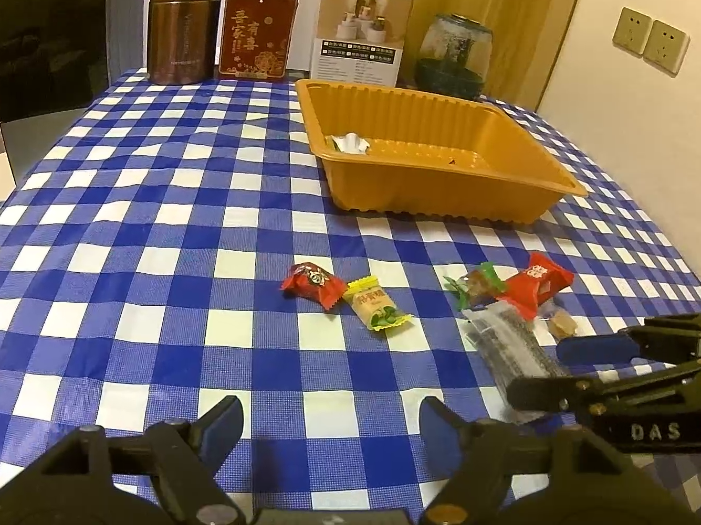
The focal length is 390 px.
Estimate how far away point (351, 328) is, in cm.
24.8
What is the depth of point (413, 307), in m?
0.271
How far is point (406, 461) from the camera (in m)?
0.192
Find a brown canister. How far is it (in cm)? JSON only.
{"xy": [183, 34], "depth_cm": 44.9}
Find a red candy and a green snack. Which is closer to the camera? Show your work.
Red candy: pixel (314, 283), depth ≈ 24.4 cm
Green snack: pixel (477, 286), depth ≈ 27.7 cm
Compare the depths: 24.4 < 27.7
Closer to the camera: red candy
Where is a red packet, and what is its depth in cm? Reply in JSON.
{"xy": [537, 283], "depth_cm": 26.4}
